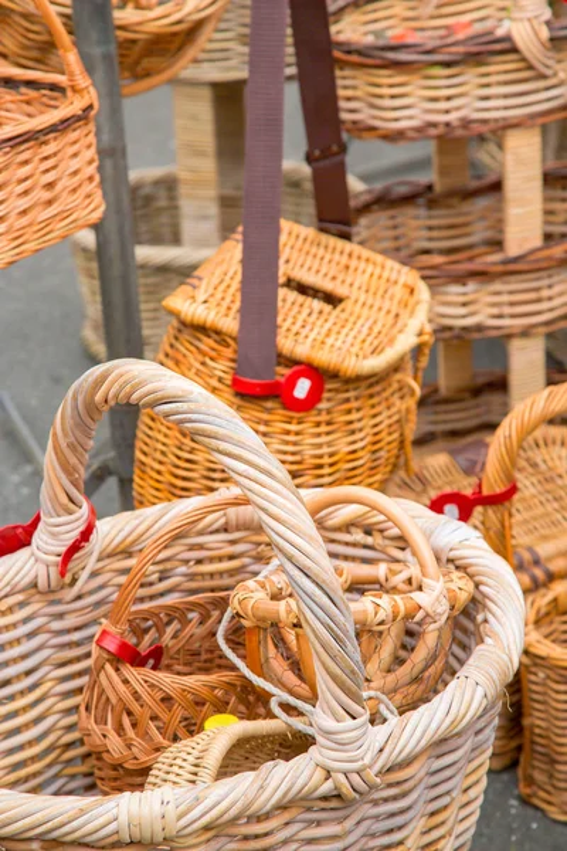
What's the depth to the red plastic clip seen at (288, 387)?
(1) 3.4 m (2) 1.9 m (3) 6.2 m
2

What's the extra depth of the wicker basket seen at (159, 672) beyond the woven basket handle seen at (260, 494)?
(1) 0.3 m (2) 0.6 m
1

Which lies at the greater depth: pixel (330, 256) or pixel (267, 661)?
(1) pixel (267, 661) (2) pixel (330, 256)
2

